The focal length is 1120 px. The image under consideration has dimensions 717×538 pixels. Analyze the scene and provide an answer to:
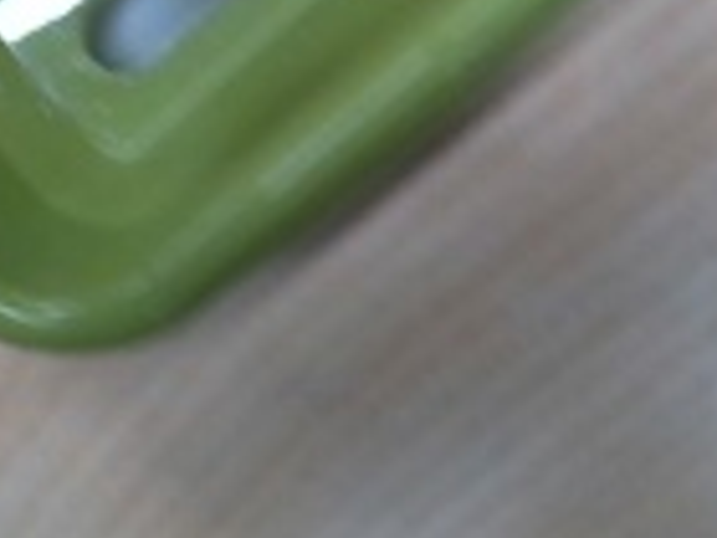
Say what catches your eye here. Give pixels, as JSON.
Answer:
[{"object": "green dish", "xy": [243, 140]}]

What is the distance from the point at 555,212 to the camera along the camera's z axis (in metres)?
0.147

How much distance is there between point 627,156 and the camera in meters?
0.144

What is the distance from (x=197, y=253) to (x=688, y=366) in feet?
0.232

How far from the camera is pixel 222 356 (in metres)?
0.158

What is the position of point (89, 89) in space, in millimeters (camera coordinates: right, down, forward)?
(-35, -23, 141)

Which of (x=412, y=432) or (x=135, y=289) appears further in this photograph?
(x=412, y=432)

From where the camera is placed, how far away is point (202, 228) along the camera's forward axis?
0.386 feet

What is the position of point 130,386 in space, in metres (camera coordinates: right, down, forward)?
(-0.033, 0.017, 0.160)

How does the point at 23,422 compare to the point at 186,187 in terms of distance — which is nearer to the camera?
the point at 186,187

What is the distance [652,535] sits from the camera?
15.8 centimetres

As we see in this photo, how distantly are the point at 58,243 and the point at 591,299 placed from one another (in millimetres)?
70

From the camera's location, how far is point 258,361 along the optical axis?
157 millimetres

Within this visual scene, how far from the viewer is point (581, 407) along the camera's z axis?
0.506ft

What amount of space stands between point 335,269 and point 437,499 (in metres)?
0.036

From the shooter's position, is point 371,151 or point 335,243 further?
point 335,243

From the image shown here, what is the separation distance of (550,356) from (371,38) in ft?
0.183

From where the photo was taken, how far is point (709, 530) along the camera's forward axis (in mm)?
157
